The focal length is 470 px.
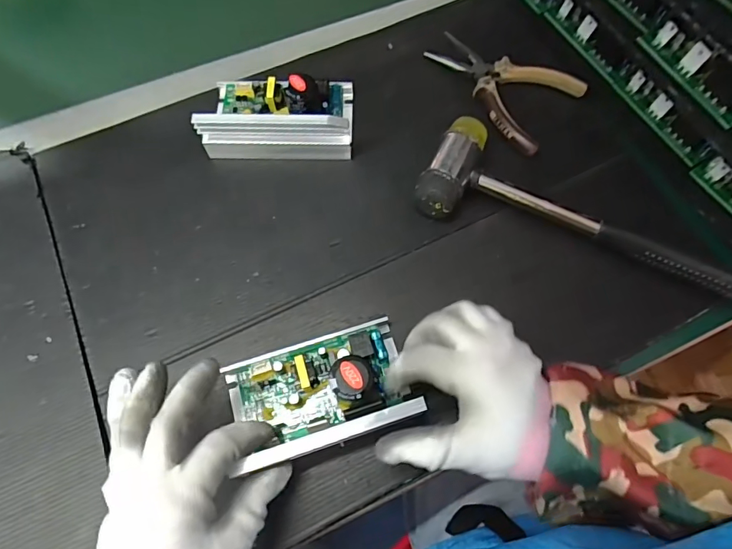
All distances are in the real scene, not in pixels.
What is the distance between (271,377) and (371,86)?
0.967 feet

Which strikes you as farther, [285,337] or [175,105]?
[175,105]

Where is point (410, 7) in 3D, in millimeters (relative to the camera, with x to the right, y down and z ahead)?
(48, -287, 506)

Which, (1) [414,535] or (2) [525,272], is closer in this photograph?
(2) [525,272]

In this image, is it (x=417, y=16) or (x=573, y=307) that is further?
(x=417, y=16)

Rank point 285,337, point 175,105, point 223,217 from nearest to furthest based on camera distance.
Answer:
point 285,337 < point 223,217 < point 175,105

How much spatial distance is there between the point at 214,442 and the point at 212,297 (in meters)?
0.139

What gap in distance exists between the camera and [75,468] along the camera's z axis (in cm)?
33.8

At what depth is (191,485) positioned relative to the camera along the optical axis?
25.8 centimetres

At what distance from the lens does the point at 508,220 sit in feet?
1.286

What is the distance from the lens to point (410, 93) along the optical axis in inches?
18.02

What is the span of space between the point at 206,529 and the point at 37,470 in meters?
0.160

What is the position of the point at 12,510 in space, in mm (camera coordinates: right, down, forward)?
(-239, 159, 326)

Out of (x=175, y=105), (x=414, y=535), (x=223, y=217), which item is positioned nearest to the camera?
(x=223, y=217)

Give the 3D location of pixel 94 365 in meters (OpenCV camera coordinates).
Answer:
(-0.205, 0.069, 0.363)

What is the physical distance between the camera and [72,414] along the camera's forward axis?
352 millimetres

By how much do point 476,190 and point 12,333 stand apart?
1.277 feet

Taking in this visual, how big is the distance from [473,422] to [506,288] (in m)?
0.148

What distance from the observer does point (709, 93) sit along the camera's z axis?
0.373 m

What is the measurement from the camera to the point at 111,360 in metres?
0.365

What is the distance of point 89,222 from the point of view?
41.4cm

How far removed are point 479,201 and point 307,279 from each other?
6.35 inches

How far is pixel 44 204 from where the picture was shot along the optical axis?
1.370 feet
